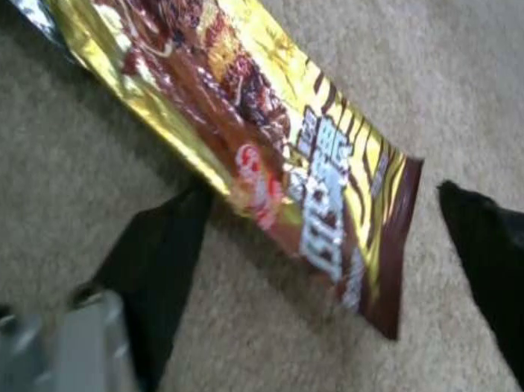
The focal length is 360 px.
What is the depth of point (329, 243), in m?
0.14
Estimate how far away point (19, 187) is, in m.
0.10
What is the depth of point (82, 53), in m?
0.11
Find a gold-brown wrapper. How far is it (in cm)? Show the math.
Location: (154, 12)
Edge pixels: (182, 156), (291, 41)
Apparent size = √((291 - 182)² + (156 - 41)²) = 158 px
Actual size ≈ 6.0 cm
Depth = focal length · actual size / apparent size = 360 · 6.0 / 158 = 13.7 cm
